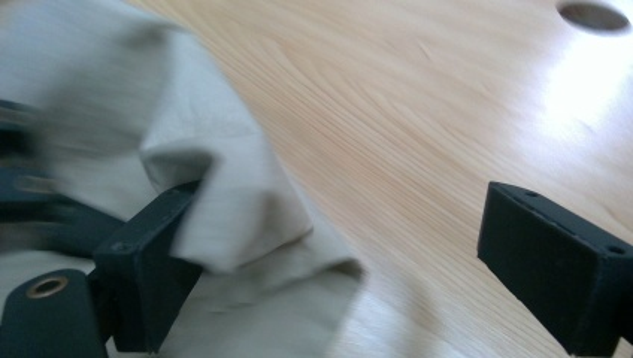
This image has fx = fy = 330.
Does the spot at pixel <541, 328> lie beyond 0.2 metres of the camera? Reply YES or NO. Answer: NO
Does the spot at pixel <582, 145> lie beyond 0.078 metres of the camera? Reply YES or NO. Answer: YES
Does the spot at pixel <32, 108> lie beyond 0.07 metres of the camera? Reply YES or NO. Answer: YES
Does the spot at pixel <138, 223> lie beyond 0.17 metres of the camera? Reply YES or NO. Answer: NO
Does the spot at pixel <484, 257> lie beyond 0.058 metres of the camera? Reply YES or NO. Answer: YES
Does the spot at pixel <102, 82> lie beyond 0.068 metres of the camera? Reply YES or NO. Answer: YES
